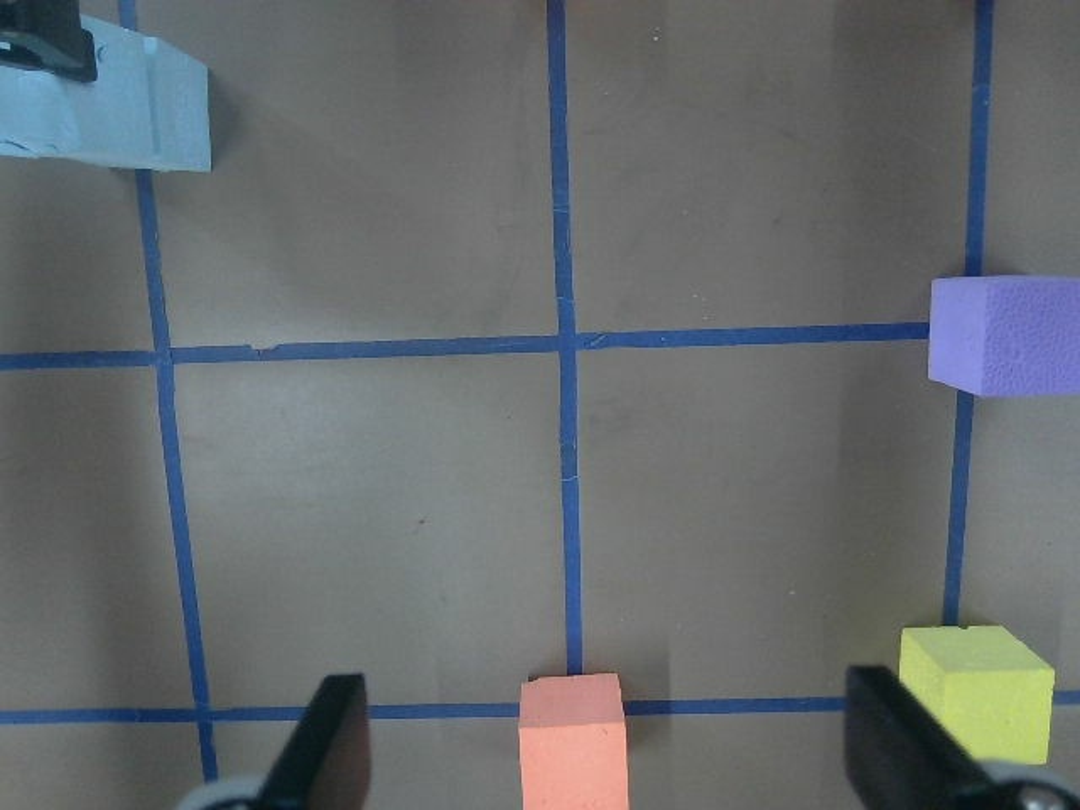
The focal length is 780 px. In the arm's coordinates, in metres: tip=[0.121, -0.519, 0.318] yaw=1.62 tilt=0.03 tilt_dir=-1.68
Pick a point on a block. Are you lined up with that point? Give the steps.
Block: at (571, 726)
Where the gripper would land: (577, 443)
Gap right in the image: about -0.008 m
Gap up in the image: about -0.154 m
Image right, in the arm's axes = (cos(yaw), sin(yaw)) = (cos(1.62), sin(1.62)) = (-0.049, 0.999)
Image up, in the arm's axes = (-sin(yaw), cos(yaw)) = (-0.999, -0.049)
Move = gap right * image right + gap up * image up = -0.008 * (-0.049, 0.999) + (-0.154) * (-0.999, -0.049) = (0.154, 0.000) m
Target = tip + move = (0.121, -0.519) + (0.154, 0.000) = (0.275, -0.519) m
Length of the move = sqrt(0.154^2 + 0.000^2) = 0.154 m
Lined up (within 0.02 m)? 0.154 >= 0.02, so no
